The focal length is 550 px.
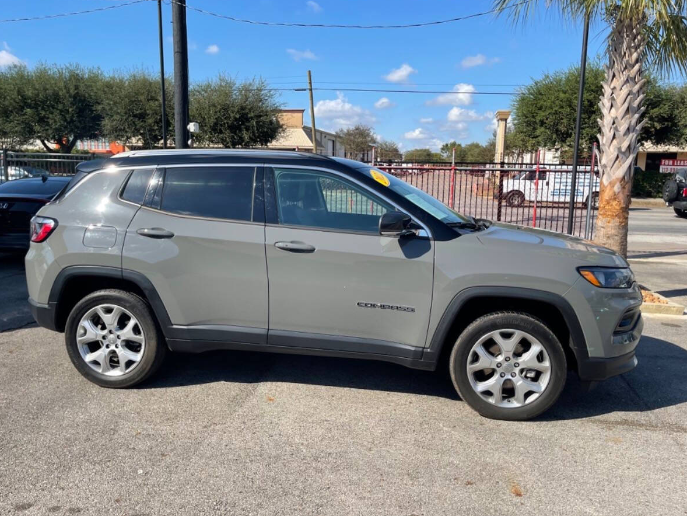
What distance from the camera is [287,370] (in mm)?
4755

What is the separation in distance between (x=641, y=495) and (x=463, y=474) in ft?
3.14

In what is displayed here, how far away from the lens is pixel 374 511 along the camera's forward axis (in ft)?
9.32

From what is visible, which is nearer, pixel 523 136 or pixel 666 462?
pixel 666 462

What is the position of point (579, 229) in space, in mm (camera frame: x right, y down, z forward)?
(6677, -803, 15484)

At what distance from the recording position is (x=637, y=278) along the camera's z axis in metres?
8.95

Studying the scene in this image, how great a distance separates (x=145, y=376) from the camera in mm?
4256

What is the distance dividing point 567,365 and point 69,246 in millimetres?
3797

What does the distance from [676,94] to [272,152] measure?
3402cm

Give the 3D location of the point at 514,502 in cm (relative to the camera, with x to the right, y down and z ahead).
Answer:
(91, 130, 293)

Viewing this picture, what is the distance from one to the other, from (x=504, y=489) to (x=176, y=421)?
217 cm

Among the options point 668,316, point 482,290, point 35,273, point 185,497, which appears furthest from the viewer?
point 668,316

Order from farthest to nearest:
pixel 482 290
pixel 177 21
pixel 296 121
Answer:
pixel 296 121
pixel 177 21
pixel 482 290

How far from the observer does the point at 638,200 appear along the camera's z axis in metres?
30.1

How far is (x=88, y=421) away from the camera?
12.4 ft

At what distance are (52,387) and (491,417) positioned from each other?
335 cm

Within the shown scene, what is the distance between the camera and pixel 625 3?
6302mm

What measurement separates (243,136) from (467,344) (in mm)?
32429

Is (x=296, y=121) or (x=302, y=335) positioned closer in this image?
(x=302, y=335)

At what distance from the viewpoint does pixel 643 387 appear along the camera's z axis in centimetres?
450

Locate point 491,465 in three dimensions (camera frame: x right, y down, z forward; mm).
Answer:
(888, 1240, 3290)

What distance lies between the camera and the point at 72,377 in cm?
452

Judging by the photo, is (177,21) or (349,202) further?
(177,21)
